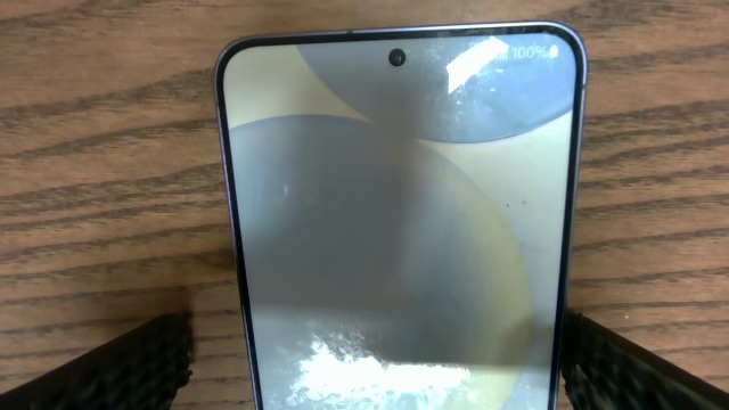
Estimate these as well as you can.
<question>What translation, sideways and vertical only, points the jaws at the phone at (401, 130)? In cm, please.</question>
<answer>0.9 centimeters right and 5.1 centimeters up.</answer>
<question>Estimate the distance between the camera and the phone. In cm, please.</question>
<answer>Roughly 8.3 centimeters.</answer>
